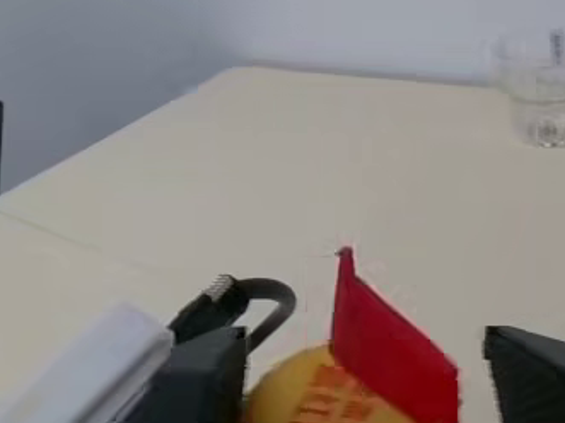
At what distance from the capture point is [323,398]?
0.090 meters

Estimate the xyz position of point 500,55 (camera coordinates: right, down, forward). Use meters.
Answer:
(0.190, -0.134, 0.592)

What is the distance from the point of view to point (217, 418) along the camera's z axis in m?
0.074

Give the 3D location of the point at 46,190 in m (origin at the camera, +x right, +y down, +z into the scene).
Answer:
(-0.256, -0.022, 0.742)

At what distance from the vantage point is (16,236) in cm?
65.7

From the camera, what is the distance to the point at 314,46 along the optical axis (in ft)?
2.826

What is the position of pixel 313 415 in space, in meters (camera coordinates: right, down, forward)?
(0.004, 0.027, 0.087)

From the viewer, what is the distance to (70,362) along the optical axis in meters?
0.132

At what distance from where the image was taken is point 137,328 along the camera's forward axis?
0.139 metres

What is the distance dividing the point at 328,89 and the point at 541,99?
29.9 cm

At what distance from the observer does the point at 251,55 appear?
938 millimetres

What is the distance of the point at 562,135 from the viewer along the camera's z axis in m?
0.572

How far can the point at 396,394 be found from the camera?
0.087m

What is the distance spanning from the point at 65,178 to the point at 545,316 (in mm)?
550
